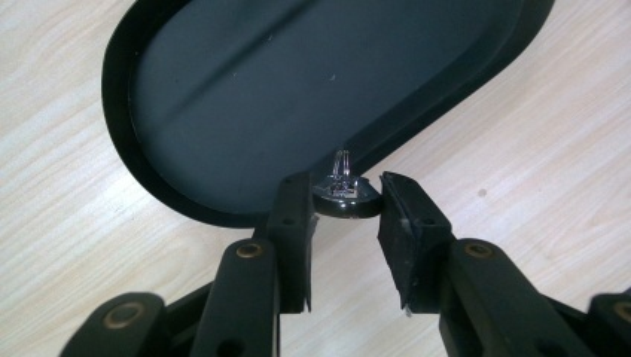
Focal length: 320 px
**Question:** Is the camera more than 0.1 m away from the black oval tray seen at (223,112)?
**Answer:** yes

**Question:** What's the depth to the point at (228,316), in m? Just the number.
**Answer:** 0.054

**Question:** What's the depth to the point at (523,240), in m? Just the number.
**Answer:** 0.254

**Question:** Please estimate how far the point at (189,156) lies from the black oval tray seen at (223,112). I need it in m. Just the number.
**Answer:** 0.038

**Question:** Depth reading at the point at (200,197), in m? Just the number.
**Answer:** 0.222

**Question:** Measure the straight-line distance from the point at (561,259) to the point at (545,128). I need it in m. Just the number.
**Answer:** 0.109

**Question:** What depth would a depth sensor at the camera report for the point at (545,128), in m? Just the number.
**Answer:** 0.241

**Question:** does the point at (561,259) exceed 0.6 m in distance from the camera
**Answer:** no

